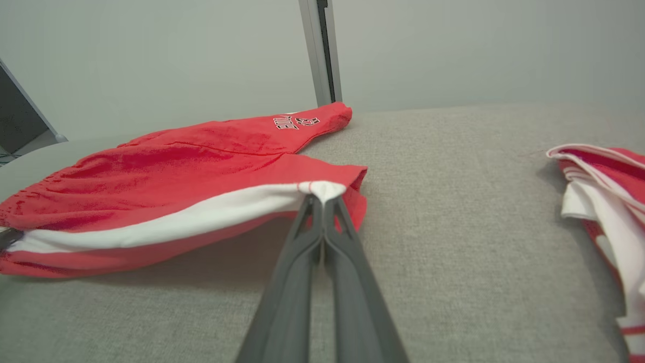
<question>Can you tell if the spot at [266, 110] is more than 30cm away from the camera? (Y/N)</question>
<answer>Y</answer>
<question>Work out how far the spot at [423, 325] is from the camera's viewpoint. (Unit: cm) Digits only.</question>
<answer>14.0</answer>
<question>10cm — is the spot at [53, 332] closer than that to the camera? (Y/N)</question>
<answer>N</answer>
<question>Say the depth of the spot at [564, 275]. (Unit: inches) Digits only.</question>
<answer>5.8</answer>
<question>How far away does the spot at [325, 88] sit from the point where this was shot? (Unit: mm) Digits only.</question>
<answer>658</answer>
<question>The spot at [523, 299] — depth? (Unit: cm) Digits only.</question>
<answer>14.1</answer>
